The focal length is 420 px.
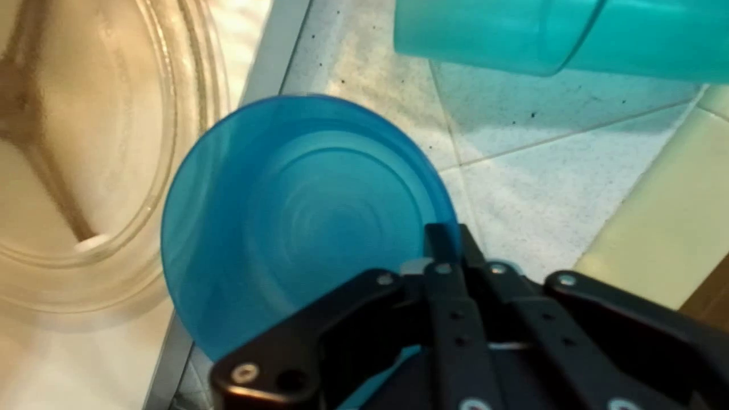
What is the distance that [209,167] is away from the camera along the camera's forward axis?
16.8 cm

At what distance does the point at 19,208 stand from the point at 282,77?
0.563 feet

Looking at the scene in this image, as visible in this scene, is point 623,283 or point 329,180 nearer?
point 329,180

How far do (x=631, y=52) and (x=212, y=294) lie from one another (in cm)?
18.5

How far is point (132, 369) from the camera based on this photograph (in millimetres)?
241

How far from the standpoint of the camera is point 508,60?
157 millimetres

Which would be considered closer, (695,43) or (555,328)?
(555,328)

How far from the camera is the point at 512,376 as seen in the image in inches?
3.41

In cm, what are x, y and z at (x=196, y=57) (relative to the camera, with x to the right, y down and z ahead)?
(-7.6, -6.7, 18.7)

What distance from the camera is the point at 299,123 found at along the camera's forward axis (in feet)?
0.538

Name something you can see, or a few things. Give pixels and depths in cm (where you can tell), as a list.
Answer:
- round translucent blue bowl (331, 210): 18.2 cm
- teal green tumbler (541, 34): 14.3 cm
- glass turntable (131, 170)

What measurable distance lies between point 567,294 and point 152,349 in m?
0.220

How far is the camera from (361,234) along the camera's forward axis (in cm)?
18.3

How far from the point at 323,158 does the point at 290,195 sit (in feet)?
0.073

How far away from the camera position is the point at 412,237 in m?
0.179

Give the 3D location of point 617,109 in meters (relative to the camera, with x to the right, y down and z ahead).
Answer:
(0.118, -0.046, 0.197)

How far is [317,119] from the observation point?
0.533 ft

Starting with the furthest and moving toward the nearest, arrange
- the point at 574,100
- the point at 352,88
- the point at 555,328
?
1. the point at 352,88
2. the point at 574,100
3. the point at 555,328
